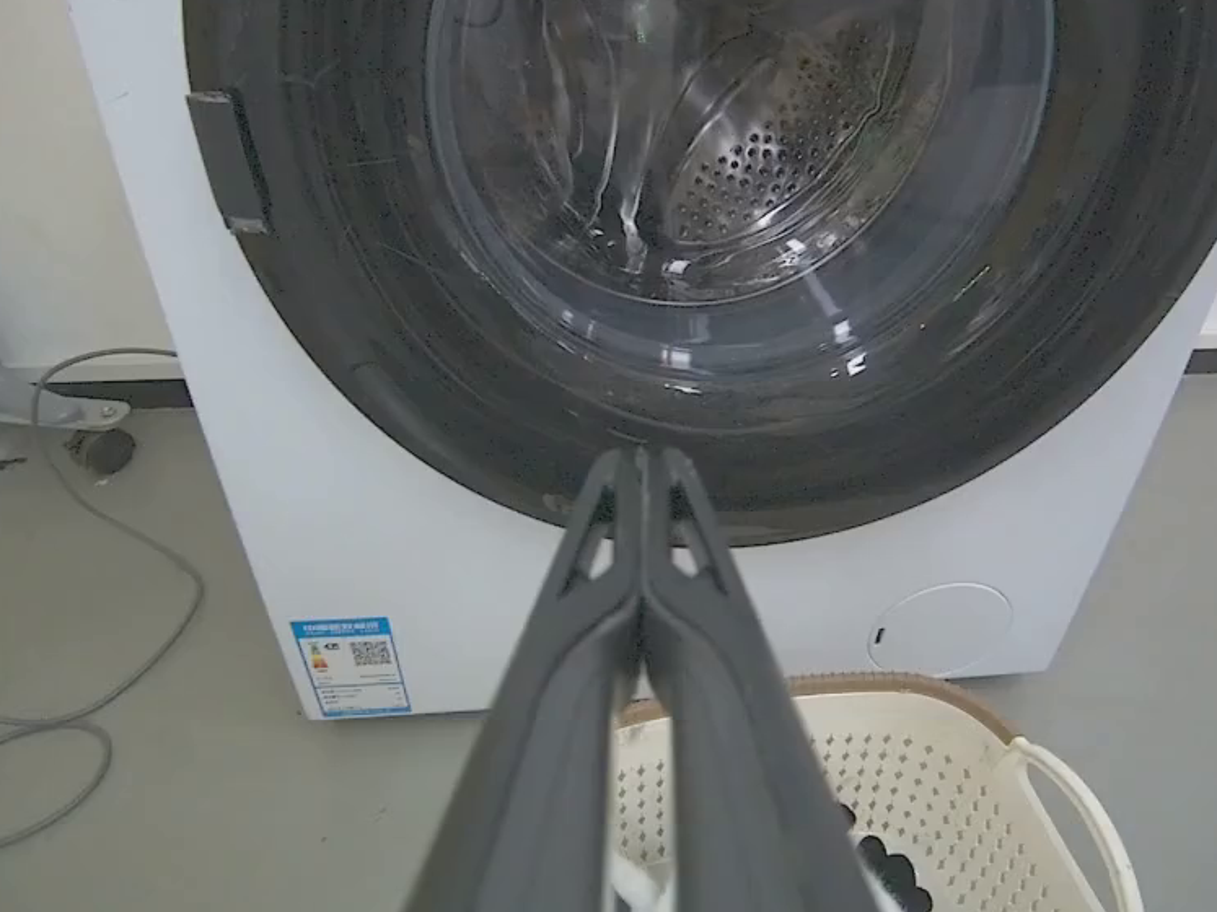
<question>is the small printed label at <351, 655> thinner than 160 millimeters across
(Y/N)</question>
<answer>Y</answer>
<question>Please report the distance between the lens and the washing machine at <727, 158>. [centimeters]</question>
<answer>Approximately 45.5 centimeters.</answer>
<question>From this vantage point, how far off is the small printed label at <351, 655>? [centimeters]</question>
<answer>Approximately 59.2 centimeters.</answer>
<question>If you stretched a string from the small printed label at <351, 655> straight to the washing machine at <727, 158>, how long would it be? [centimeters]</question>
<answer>That's roughly 44.1 centimeters.</answer>
